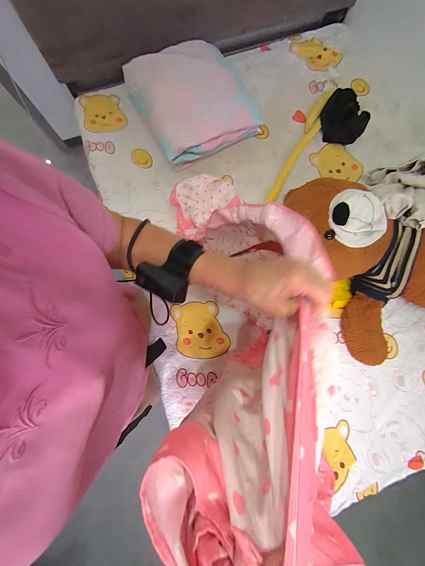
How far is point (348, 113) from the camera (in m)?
0.988
